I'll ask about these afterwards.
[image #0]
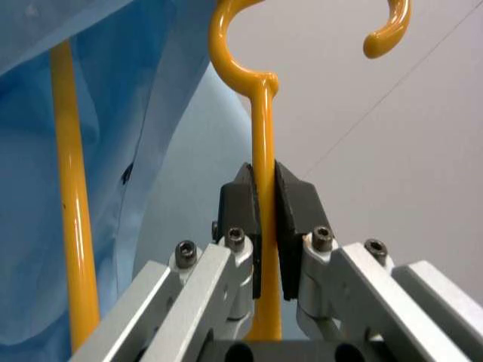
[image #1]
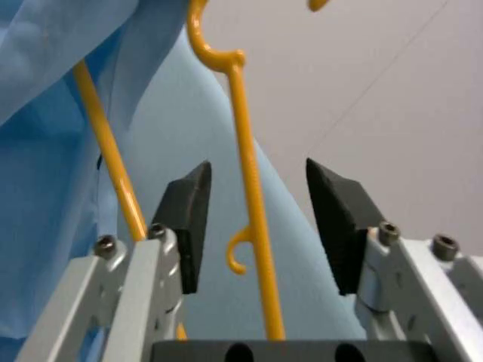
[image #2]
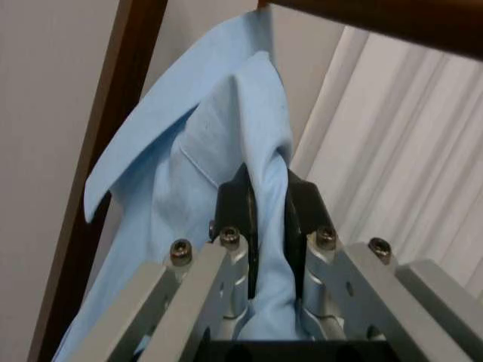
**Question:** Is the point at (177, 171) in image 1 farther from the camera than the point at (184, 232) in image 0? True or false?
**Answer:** True.

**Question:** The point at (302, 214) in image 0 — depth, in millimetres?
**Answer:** Approximately 99 mm.

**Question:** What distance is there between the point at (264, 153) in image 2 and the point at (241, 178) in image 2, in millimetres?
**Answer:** Approximately 14 mm.

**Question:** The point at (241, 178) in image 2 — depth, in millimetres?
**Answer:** Approximately 114 mm.

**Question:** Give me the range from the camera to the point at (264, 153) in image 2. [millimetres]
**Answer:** Approximately 109 mm.

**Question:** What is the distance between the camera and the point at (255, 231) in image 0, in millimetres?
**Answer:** Approximately 92 mm.

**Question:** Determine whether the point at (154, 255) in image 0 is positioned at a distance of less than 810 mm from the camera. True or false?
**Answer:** True.

